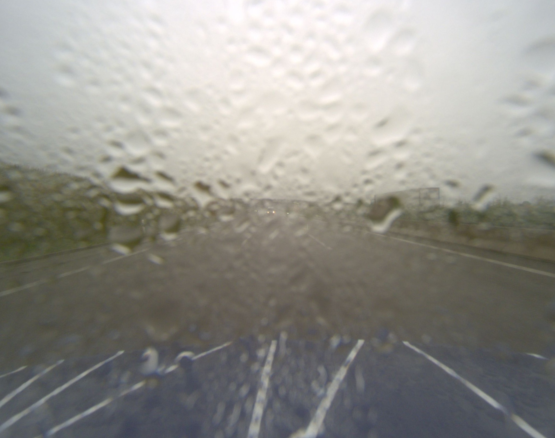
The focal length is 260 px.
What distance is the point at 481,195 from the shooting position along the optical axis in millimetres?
10228

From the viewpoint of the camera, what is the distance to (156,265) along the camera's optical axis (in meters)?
8.04

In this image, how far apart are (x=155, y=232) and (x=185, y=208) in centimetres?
2094

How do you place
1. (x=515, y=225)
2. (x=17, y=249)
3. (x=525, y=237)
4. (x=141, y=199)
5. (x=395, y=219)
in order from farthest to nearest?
1. (x=141, y=199)
2. (x=395, y=219)
3. (x=17, y=249)
4. (x=515, y=225)
5. (x=525, y=237)

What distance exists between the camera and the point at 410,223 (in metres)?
13.4

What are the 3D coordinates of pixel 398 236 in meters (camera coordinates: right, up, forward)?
(6.52, -0.95, 13.90)

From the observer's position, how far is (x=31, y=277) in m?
6.93

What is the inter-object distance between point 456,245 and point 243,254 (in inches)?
316

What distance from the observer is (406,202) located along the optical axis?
35795 millimetres

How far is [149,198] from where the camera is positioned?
33.0m

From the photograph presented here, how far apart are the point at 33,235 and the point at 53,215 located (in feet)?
11.1

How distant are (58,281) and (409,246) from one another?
11.6 meters

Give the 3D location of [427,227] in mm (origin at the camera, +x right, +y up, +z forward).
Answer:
(6933, -370, 11969)

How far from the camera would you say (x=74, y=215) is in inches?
666

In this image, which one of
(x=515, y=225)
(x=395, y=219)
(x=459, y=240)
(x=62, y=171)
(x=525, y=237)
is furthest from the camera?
(x=62, y=171)

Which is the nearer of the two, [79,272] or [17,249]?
[79,272]

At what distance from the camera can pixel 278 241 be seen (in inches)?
525

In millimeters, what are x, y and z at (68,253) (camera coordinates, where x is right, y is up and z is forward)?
(-8761, -1436, 10651)

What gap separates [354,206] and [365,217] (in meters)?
4.62

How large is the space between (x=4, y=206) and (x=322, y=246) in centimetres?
1658

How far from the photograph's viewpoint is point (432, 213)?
515 inches

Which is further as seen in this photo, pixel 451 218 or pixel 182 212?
pixel 182 212

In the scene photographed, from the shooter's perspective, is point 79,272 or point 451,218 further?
point 451,218
